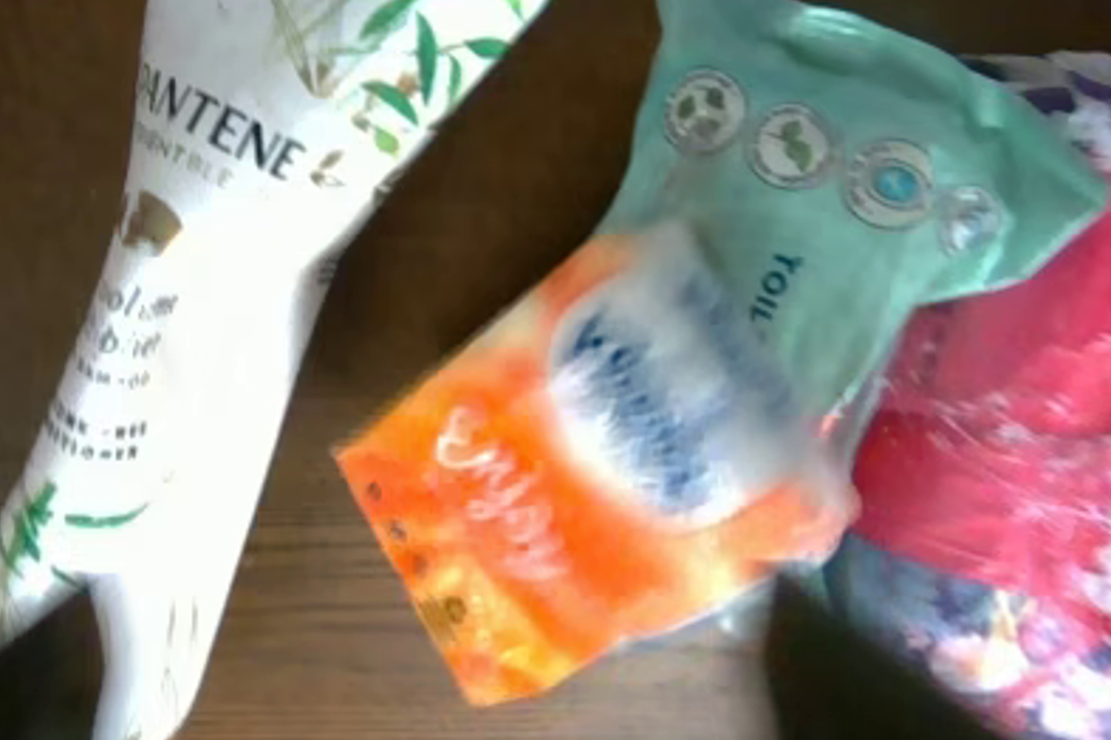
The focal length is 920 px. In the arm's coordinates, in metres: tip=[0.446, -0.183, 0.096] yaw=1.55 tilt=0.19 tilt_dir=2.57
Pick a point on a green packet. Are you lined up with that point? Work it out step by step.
Green packet: at (869, 179)
Spot straight below the gripper: (399, 385)
Offset right in the image ≈ 0.072 m
Offset up in the image ≈ 0.037 m
Image right, in the arm's axes = (cos(yaw), sin(yaw)) = (cos(1.55), sin(1.55)) = (0.021, 1.000)
Image up, in the arm's axes = (-sin(yaw), cos(yaw)) = (-1.000, 0.021)
Move = offset right × image right + offset up × image up = 0.072 × (0.021, 1.000) + 0.037 × (-1.000, 0.021) = (-0.035, 0.073) m
Goal = tip + move = (0.446, -0.183) + (-0.035, 0.073) = (0.411, -0.110) m
Distance to move = √((-0.035)² + 0.073²) = 0.081 m
Lined up (within 0.02 m)? 0.081 ≥ 0.02, so no
